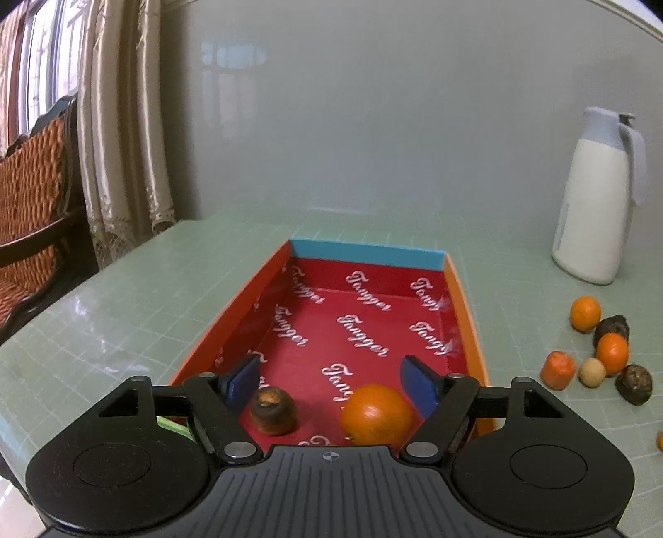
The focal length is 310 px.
Say whether the point at x=136, y=193 sits closer to the lens than the point at x=170, y=287 does. Yes or no?
Answer: No
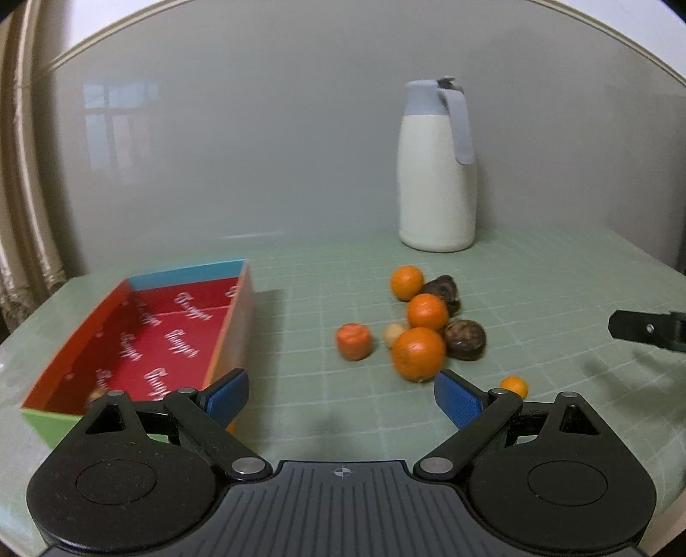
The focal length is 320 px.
Say whether the point at x=477, y=461 sits closer to the lens than the point at x=389, y=393 does. Yes or no?
Answer: Yes
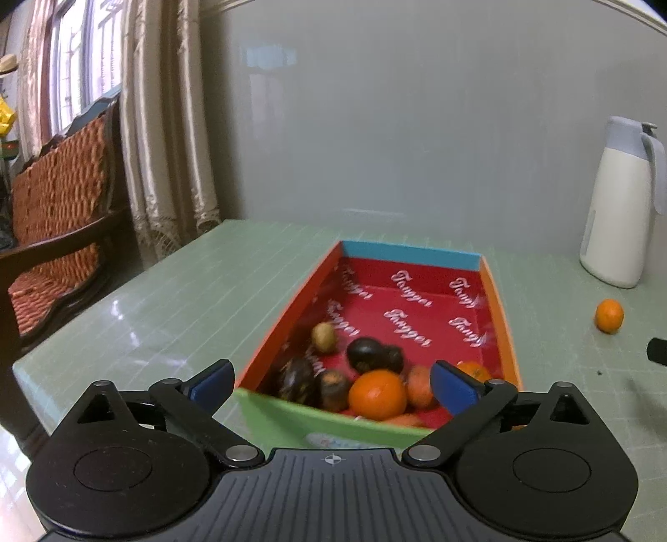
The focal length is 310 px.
Say whether the point at x=171, y=242 sits closer to the lens than the point at x=92, y=378 does. Yes or no?
Answer: No
